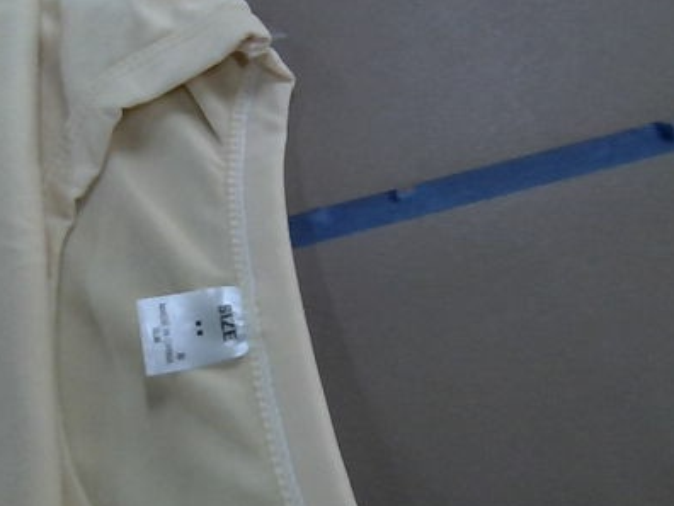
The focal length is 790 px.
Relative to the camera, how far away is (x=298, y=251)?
21.3 centimetres

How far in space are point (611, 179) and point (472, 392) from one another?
7.2 centimetres

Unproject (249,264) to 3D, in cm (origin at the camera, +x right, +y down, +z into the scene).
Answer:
(-2.2, 0.3, 20.1)

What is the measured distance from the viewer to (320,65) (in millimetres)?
239

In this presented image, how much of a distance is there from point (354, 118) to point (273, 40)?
0.039m

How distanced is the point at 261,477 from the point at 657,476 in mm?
91

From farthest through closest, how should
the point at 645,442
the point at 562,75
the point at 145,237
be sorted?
the point at 562,75 > the point at 145,237 > the point at 645,442

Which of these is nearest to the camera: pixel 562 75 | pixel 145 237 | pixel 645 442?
pixel 645 442

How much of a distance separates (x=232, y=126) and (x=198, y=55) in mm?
25

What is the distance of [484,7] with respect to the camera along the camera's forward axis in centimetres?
24.4

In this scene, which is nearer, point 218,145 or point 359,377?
point 359,377

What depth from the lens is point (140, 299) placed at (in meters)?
0.201

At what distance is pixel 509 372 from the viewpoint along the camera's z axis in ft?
0.635

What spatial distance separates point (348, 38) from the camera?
243 millimetres

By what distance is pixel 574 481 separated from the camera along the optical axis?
0.595 ft

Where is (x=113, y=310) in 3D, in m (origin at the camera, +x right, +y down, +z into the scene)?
(-0.058, 0.015, 0.201)

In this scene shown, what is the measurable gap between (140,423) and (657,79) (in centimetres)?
17.0

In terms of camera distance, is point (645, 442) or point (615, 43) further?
point (615, 43)

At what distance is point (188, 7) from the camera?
0.780ft

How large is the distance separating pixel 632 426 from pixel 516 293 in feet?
0.137

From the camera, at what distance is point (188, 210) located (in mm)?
209

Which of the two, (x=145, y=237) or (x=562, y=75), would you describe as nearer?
(x=145, y=237)

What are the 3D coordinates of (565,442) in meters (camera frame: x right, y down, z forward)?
(0.054, 0.045, 0.186)
